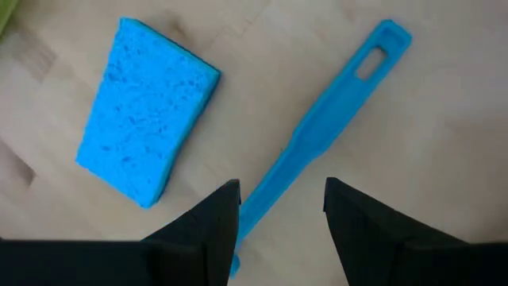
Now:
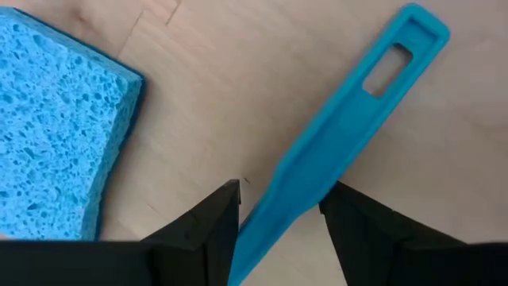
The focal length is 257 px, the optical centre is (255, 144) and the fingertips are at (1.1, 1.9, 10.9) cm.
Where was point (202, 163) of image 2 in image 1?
[249, 135]
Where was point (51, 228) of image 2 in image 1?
[138, 176]
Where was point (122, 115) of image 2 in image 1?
[204, 97]
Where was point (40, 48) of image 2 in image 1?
[156, 48]
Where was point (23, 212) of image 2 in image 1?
[118, 163]
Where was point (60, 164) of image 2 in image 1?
[153, 129]
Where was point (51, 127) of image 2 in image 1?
[152, 102]
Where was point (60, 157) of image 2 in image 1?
[154, 124]
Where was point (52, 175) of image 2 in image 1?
[145, 137]
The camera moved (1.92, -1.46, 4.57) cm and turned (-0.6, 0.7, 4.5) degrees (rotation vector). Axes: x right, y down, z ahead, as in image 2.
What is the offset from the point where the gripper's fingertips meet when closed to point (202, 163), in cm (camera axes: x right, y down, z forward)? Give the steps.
Match in image 1: (249, 135)
Lens distortion: small
Corrected for the turn = (249, 135) rotated by (0.6, -0.7, -4.5) degrees = (245, 133)
Parallax in x = 245 − 202 = 43 px
Pixels from centre = 245 − 255 = -10 px
Depth = (focal length × move right − pixels from centre × move ahead) ÷ parallax = (257 × 1.92 − (-10) × 4.57) ÷ 43 = (493.44 − (-45.7)) ÷ 43 = 539.14 ÷ 43 = 12.5 cm
Right of the camera = (x − centre x) × depth ÷ focal length = (202 − 255) × 12.5 ÷ 257 = -2.6 cm
Down from the camera = (y − centre y) × depth ÷ focal length = (163 − 144) × 12.5 ÷ 257 = 0.9 cm
Offset = (right, down, depth) − fingertips = (-2.6, 0.9, 12.5) − (1.1, 1.9, 10.9) = (-3.7, -1.0, 1.6) cm
Is that point where the fingertips would close? no
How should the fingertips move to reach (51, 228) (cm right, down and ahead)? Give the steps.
Match in image 1: (138, 176)
Lens distortion: small
Corrected for the turn = (138, 176) rotated by (0.6, -0.7, -4.5) degrees = (137, 183)
Parallax in x = 137 − 51 = 86 px
Pixels from centre = 137 − 255 = -118 px
Depth = (focal length × move right − pixels from centre × move ahead) ÷ parallax = (257 × 1.92 − (-118) × 4.57) ÷ 86 = (493.44 − (-539.26)) ÷ 86 = 1032.7 ÷ 86 = 12.0 cm
Right of the camera ≈ -9.7 cm
Down from the camera ≈ 4.0 cm
Offset = (right, down, depth) − fingertips = (-9.7, 4.0, 12.0) − (1.1, 1.9, 10.9) = (-10.8, 2.1, 1.1) cm
Is that point where the fingertips would close? no
